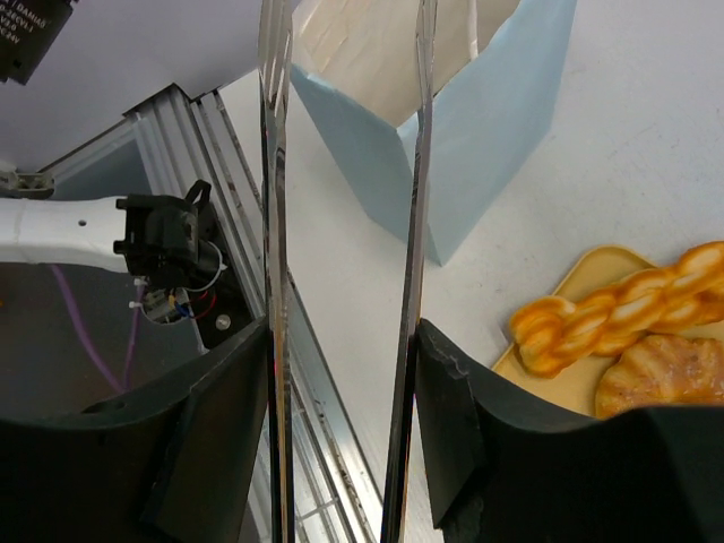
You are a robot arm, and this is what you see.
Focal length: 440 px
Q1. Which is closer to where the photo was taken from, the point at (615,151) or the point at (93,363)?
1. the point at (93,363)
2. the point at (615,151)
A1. 2

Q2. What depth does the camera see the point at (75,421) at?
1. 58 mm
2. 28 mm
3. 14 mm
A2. 1

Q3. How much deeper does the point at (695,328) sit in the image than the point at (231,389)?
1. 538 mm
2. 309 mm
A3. 2

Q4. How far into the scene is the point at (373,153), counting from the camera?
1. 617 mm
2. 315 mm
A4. 2

